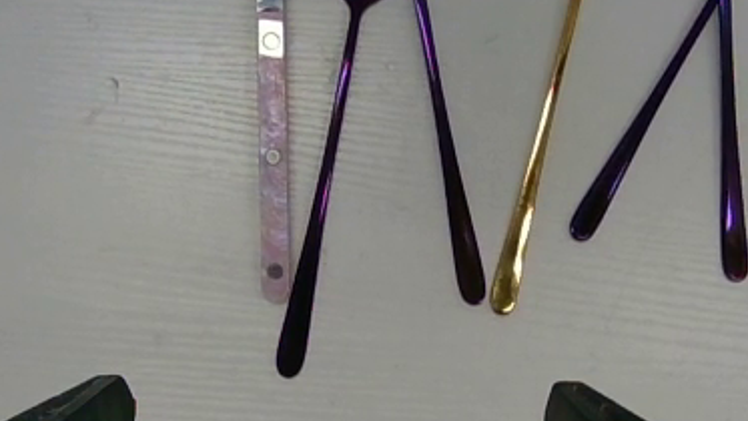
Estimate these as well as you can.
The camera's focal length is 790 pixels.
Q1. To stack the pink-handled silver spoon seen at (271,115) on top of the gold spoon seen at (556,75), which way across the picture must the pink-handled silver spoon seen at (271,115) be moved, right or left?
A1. right

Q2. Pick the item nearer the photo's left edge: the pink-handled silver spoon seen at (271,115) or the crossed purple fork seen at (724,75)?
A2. the pink-handled silver spoon

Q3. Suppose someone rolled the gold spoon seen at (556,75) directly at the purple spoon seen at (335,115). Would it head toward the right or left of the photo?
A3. left

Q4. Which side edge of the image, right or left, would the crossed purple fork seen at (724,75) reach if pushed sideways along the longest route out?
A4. left

